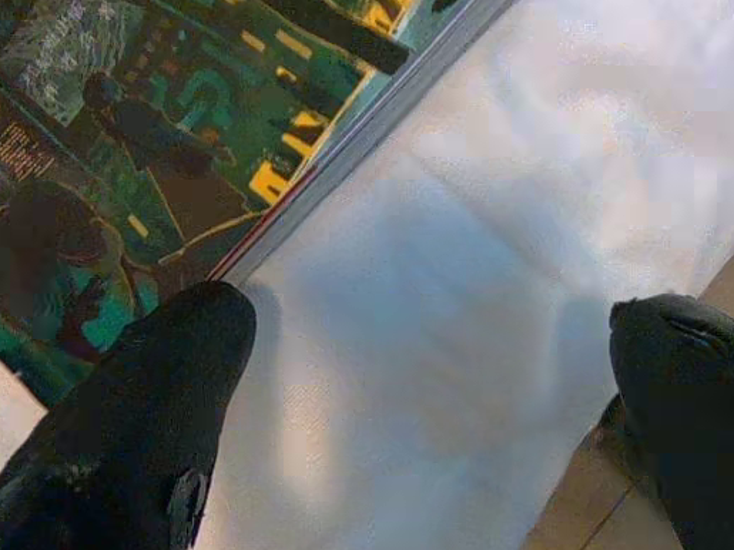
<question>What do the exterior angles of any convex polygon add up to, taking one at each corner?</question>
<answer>360 degrees</answer>
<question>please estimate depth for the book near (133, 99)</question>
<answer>The camera is 116mm from the book near (133, 99).</answer>
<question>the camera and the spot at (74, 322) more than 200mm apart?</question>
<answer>No.</answer>
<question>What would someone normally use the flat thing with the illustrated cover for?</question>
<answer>Reading</answer>
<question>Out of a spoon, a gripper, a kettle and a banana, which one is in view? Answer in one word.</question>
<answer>Gripper</answer>
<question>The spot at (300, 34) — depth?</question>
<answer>About 110mm.</answer>
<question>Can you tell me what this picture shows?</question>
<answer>Two black gripper fingers are seen from above, with a book with a dark green illustrated cover by the left one and a smooth whitish surface between them.</answer>
